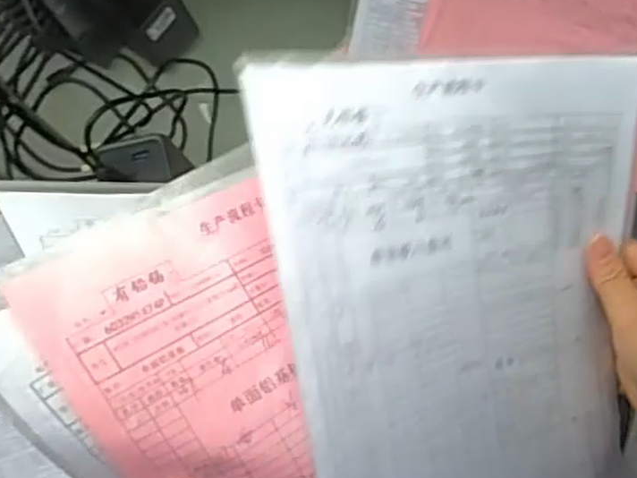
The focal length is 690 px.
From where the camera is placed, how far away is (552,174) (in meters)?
0.380

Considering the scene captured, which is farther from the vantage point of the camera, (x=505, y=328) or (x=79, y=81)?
(x=79, y=81)

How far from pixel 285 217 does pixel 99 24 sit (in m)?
0.390

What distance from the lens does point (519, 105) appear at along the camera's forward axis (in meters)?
0.367

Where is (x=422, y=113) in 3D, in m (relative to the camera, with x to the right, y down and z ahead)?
(0.055, -0.065, 0.359)

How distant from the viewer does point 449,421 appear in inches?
14.56

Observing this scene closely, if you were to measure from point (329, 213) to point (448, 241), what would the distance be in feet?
0.233

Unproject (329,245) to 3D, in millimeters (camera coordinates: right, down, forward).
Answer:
(7, 4, 342)

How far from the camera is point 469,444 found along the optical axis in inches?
14.74

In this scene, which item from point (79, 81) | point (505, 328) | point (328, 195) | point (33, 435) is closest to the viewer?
point (33, 435)

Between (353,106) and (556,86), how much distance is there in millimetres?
113

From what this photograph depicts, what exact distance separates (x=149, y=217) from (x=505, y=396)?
0.704 ft

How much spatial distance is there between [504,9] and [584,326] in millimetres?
373

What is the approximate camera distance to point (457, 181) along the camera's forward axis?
369mm

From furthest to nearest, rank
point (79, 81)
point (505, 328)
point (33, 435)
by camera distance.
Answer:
1. point (79, 81)
2. point (505, 328)
3. point (33, 435)

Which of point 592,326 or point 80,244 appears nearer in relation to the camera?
point 80,244

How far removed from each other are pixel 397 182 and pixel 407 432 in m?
0.133

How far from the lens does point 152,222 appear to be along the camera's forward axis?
0.339 metres

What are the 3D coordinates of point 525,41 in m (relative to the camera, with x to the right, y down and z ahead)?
(0.200, -0.189, 0.655)

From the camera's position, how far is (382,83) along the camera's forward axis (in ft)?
1.145

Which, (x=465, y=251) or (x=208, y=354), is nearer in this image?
(x=208, y=354)

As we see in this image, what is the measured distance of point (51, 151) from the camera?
652 mm

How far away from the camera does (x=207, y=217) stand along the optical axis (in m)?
0.353
